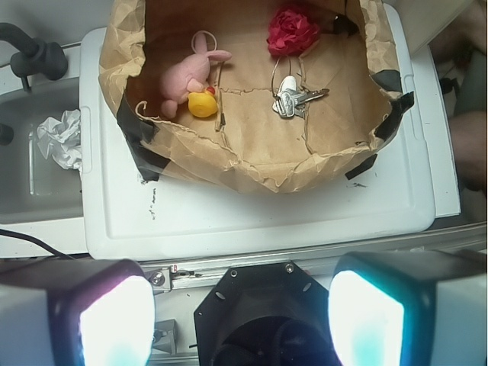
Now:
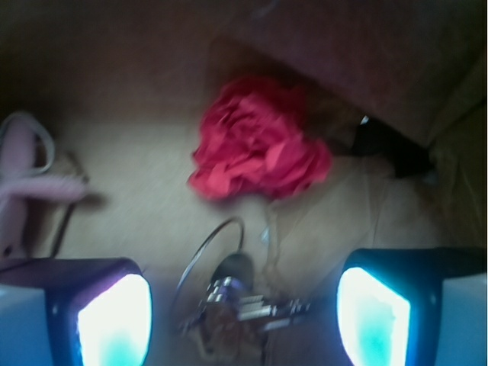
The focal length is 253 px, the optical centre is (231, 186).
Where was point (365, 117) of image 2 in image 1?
[336, 16]
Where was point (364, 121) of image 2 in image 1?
[336, 18]
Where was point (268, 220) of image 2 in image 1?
[300, 66]
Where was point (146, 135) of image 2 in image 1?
[245, 38]
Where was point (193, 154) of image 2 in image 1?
[267, 40]
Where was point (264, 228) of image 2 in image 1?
[298, 69]
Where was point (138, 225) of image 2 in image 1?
[247, 73]
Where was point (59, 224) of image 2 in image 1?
[218, 75]
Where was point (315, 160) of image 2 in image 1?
[312, 28]
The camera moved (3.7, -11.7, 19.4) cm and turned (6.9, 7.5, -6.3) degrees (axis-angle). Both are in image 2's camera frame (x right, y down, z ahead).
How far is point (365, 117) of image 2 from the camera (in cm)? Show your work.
In image 1: (336, 16)
Lens distortion: too large to triangulate
Estimated depth: about 12.2 cm
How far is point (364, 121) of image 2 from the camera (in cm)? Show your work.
In image 1: (336, 18)
Lens distortion: too large to triangulate
Estimated depth: about 12.2 cm
